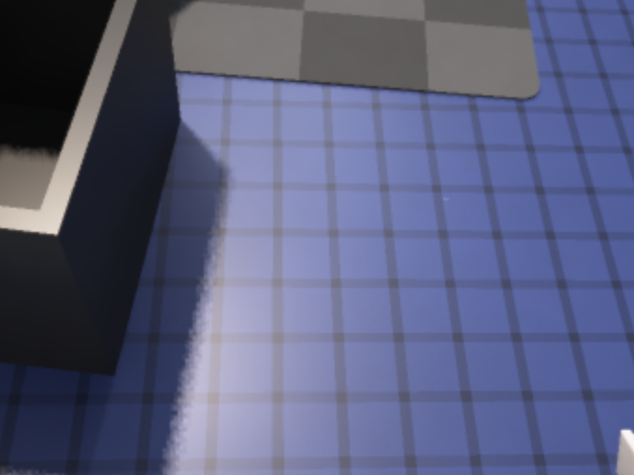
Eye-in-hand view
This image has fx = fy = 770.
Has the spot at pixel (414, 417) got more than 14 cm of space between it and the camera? Yes.
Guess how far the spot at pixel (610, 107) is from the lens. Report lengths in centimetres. 30 cm.
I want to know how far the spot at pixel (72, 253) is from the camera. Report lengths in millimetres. 170 mm.
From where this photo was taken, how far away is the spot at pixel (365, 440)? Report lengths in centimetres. 22 cm.
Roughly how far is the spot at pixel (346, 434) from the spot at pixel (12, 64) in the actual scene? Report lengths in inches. 6 in.
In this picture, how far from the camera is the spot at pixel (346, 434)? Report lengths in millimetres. 225 mm.
